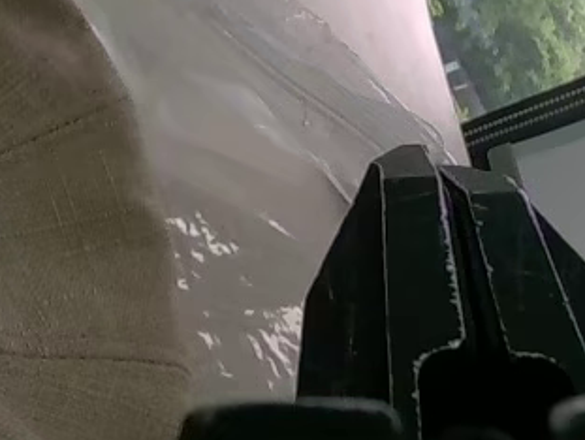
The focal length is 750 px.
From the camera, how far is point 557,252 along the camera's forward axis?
7.2 centimetres

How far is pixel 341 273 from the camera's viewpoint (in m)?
0.07

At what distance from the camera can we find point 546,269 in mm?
70

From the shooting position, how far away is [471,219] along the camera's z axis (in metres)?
0.08

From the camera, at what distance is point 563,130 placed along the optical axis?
71.7 centimetres

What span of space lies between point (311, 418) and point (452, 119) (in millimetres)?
589

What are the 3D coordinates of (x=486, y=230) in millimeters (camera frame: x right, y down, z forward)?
(20, 1, 75)

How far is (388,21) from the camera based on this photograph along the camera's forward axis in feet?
1.83

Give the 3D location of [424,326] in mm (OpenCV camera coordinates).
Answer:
(12, 9, 66)

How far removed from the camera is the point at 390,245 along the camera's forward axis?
0.242 ft

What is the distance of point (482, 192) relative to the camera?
0.264ft

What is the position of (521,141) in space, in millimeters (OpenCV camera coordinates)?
(233, -79, 733)

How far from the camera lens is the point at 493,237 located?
74 mm
